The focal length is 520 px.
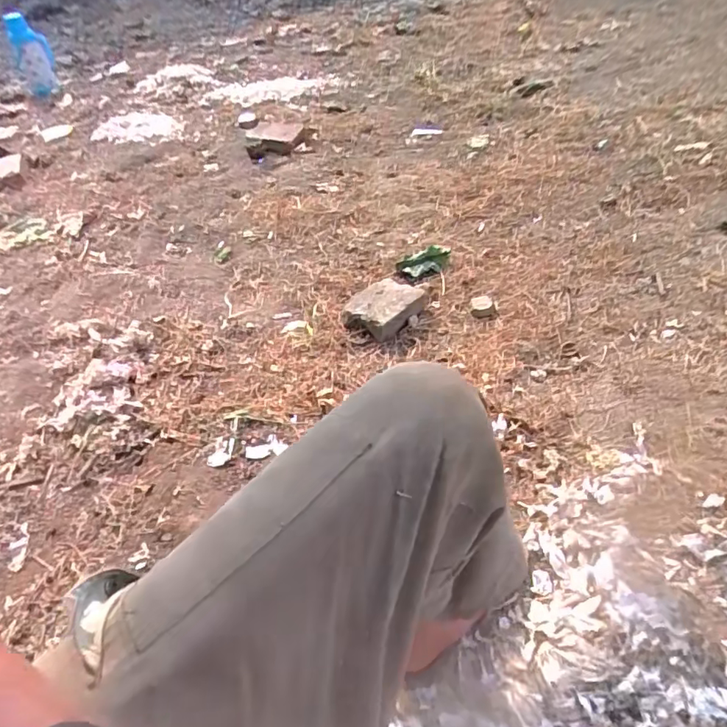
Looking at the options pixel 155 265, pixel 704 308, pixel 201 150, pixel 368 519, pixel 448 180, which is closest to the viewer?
pixel 368 519

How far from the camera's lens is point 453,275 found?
1.340m

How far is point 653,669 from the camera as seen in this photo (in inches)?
25.67

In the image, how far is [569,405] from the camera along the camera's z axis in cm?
100.7

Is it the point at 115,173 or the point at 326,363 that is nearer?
the point at 326,363

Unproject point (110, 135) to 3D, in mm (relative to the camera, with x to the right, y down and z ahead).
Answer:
(-1117, -1003, 2309)

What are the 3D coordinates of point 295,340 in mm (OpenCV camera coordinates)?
(-158, -54, 1215)

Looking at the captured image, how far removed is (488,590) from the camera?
1.821ft

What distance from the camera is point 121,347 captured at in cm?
123.8

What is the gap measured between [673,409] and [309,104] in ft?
6.627

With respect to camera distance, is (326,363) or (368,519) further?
(326,363)

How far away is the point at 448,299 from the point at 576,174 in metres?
0.755

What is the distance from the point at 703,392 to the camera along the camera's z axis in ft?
3.232

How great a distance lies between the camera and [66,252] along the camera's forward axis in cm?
162.3

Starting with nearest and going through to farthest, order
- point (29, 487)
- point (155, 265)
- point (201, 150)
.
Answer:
1. point (29, 487)
2. point (155, 265)
3. point (201, 150)

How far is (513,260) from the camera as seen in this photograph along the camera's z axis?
1371 mm

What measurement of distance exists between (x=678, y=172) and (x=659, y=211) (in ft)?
0.755

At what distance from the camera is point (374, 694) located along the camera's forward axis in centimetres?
31.6

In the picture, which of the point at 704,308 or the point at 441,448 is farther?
the point at 704,308

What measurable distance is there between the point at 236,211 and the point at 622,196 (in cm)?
117.9

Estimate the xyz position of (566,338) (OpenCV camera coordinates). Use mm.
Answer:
(442, -54, 1139)

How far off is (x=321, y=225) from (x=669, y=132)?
132.2cm

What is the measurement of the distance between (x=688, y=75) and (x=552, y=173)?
124.1 centimetres
